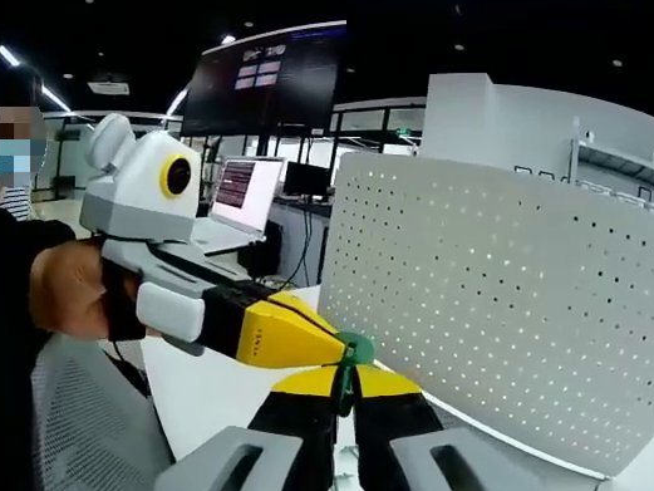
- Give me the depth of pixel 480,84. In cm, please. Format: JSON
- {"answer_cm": 214.2}
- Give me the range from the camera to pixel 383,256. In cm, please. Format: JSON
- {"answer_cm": 44.0}
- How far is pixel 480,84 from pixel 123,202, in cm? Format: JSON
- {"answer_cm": 318.6}
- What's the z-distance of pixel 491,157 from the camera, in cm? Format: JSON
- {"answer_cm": 218.8}
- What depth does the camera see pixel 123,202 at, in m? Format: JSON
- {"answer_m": 0.104}
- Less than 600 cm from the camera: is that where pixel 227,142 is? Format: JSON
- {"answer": true}
